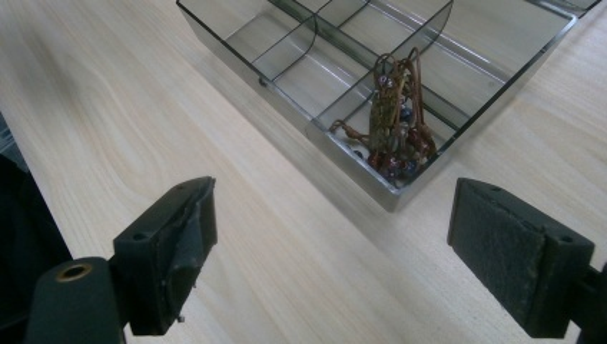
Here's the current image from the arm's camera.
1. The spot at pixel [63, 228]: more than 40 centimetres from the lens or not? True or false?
false
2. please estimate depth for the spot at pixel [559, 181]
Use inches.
around 6.2 inches
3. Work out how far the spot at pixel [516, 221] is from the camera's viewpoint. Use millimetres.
around 71 millimetres
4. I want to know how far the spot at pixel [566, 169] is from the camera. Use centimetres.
around 16.0 centimetres
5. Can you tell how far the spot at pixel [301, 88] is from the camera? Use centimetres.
around 20.8 centimetres
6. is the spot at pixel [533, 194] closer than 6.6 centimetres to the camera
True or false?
false
